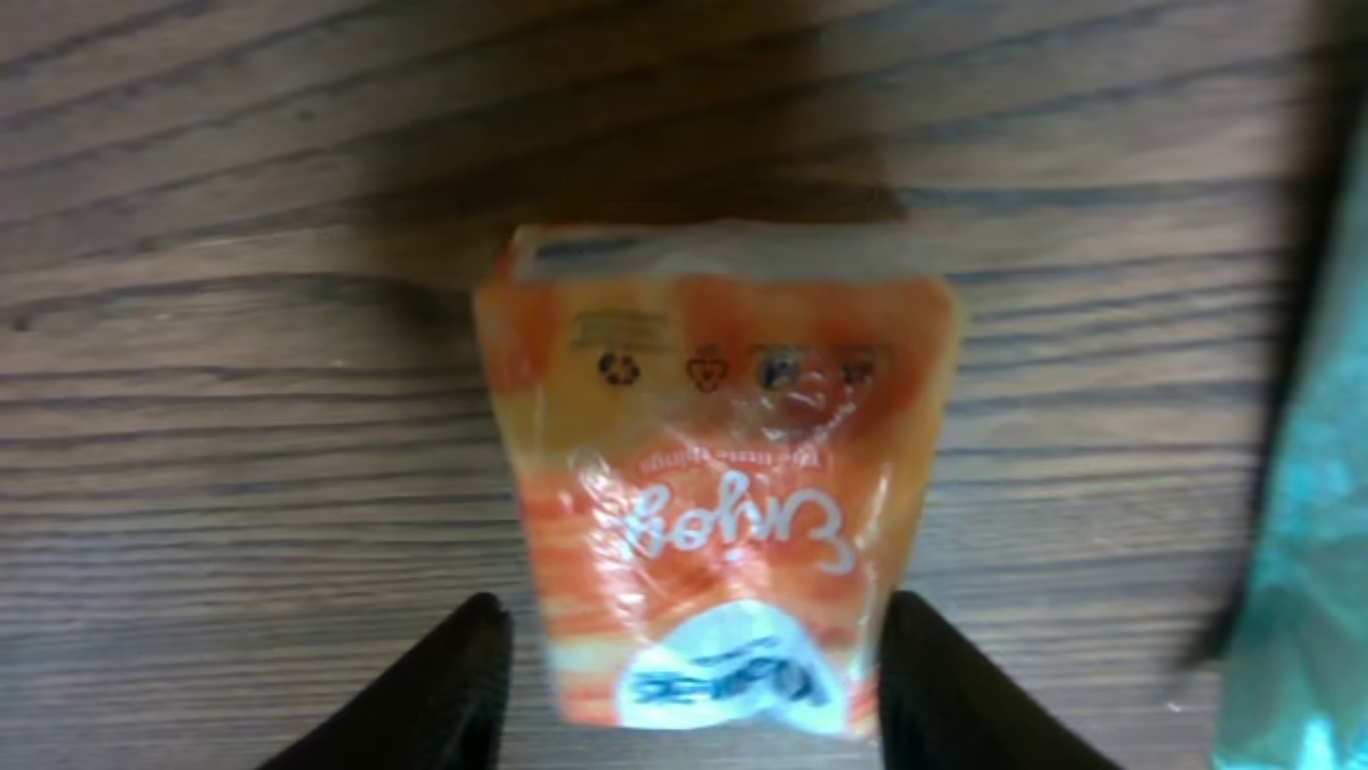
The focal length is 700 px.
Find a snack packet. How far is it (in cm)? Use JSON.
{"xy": [719, 403], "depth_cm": 7.5}
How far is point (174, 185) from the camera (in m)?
0.092
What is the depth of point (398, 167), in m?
0.090
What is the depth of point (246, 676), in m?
0.146
